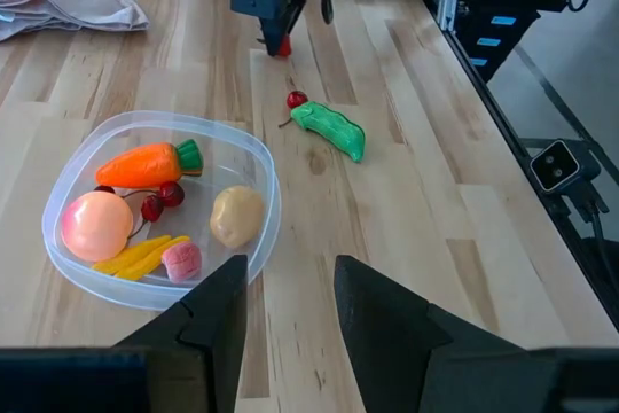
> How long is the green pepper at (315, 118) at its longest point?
88 millimetres
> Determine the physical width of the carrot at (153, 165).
36 millimetres
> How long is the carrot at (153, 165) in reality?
92 millimetres
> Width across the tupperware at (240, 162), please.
207 millimetres
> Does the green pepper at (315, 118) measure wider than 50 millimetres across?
no
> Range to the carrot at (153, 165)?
318 millimetres
